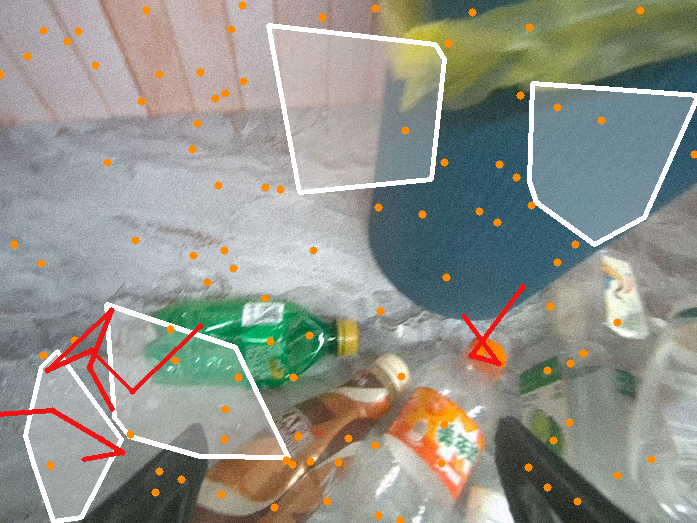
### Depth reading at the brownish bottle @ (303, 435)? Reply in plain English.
The brownish bottle @ (303, 435) sits about 0.180 m away.

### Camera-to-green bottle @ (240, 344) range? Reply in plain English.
Its depth is about 0.226 m.

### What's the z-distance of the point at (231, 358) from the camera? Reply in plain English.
0.221 m.

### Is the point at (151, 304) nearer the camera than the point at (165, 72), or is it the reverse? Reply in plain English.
The closer one is the point at (151, 304).

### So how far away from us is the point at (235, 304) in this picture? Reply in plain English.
Somewhere near 0.234 m.

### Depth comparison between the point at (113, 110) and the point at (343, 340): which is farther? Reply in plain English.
That's the point at (113, 110).

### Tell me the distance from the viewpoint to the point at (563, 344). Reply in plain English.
It's 0.229 m away.

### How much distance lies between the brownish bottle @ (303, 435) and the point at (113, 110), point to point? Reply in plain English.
Estimated: 0.514 m.

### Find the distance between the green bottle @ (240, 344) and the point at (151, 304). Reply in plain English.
I'd say 0.114 m.

